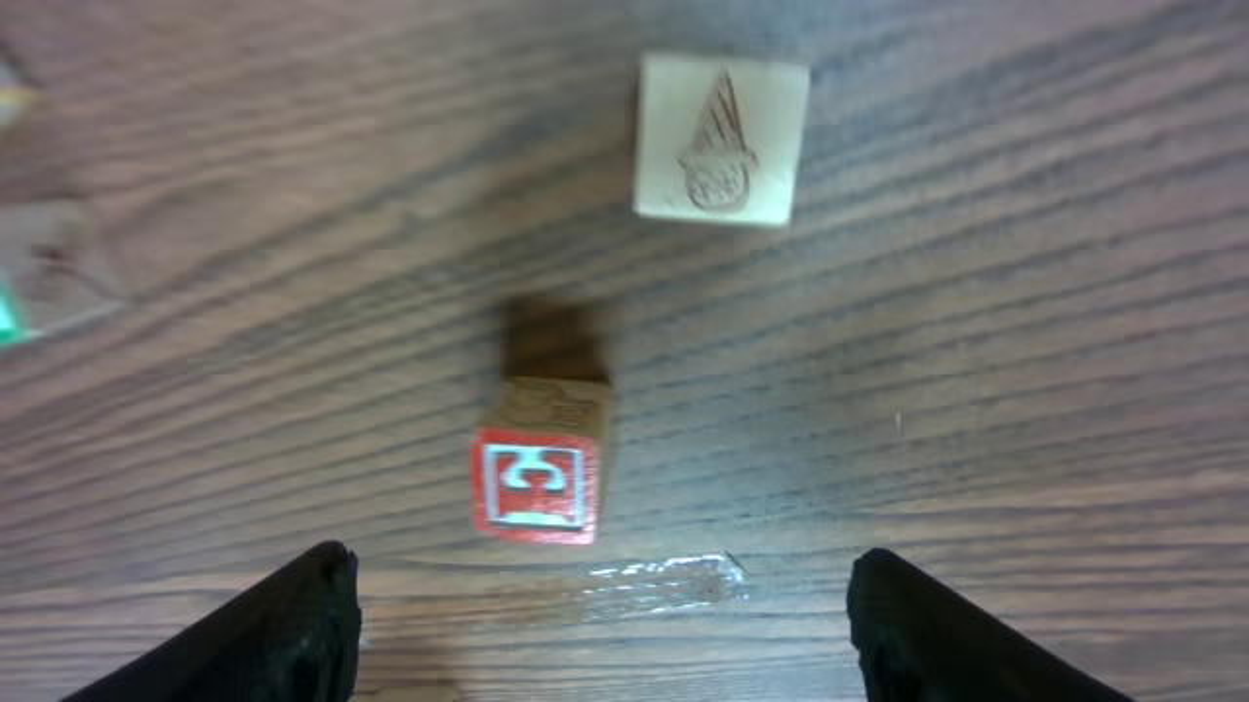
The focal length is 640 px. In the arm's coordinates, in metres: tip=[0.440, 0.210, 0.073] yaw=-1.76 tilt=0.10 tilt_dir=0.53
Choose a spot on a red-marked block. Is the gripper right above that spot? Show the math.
Red-marked block: pixel (539, 439)
Where the gripper would land: (639, 376)
Gap right in the picture ≈ -0.022 m
Gap up in the picture ≈ -0.004 m
Picture right, in the arm's axes = (cos(yaw), sin(yaw)) = (cos(-1.76), sin(-1.76)) = (-0.188, -0.982)
Picture up, in the arm's axes = (-sin(yaw), cos(yaw)) = (0.982, -0.188)
Move = gap right · picture right + gap up · picture up = -0.022 · (-0.188, -0.982) + (-0.004) · (0.982, -0.188) = (0.000, 0.022) m
Target = tip + move = (0.440, 0.210) + (0.000, 0.022) = (0.440, 0.232) m
Length of the move = √(0.000² + 0.022²) = 0.022 m
Lined up (within 0.02 m)? 0.022 ≥ 0.02, so no
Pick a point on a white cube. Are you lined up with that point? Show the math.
White cube: pixel (723, 117)
Where the gripper would land: (639, 376)
Gap right in the picture ≈ 0.016 m
Gap up in the picture ≈ 0.065 m
Picture right, in the arm's axes = (cos(yaw), sin(yaw)) = (cos(-1.76), sin(-1.76)) = (-0.188, -0.982)
Picture up, in the arm's axes = (-sin(yaw), cos(yaw)) = (0.982, -0.188)
Move = gap right · picture right + gap up · picture up = 0.016 · (-0.188, -0.982) + 0.065 · (0.982, -0.188) = (0.061, -0.028) m
Target = tip + move = (0.440, 0.210) + (0.061, -0.028) = (0.501, 0.182) m
Length of the move = √(0.061² + (-0.028)²) = 0.067 m
Lined up (within 0.02 m)? 0.067 ≥ 0.02, so no
